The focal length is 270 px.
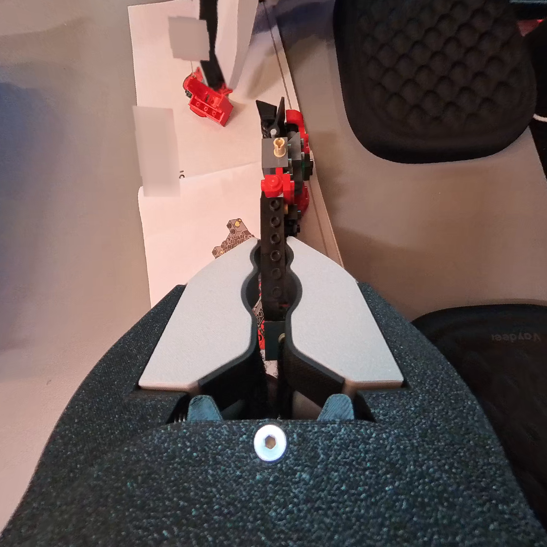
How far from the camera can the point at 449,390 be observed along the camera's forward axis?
0.064m

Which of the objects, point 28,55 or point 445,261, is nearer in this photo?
point 445,261

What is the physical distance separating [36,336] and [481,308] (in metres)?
0.282

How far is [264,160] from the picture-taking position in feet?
0.412

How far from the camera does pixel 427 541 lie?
0.136ft

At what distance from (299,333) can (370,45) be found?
0.222m

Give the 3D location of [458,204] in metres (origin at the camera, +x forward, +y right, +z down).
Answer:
(0.179, 0.126, -0.047)

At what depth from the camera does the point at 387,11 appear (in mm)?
189

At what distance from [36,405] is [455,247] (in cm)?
28.6

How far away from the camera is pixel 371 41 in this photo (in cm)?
18.5

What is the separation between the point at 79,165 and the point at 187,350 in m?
0.212

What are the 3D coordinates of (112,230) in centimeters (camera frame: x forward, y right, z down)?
(19.0, -11.8, -3.2)

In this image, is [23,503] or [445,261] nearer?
[23,503]

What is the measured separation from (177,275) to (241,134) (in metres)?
0.117

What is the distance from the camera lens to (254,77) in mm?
206

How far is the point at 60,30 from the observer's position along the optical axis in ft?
0.757

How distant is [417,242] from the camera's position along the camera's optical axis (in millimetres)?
176

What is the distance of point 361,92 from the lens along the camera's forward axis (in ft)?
0.595

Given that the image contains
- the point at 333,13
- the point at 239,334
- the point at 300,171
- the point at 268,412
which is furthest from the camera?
the point at 333,13

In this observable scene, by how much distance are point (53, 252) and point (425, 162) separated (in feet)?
0.898

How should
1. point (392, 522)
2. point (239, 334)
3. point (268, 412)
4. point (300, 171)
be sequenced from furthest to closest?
1. point (268, 412)
2. point (300, 171)
3. point (239, 334)
4. point (392, 522)

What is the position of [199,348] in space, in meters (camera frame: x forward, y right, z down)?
(0.074, -0.020, 0.020)
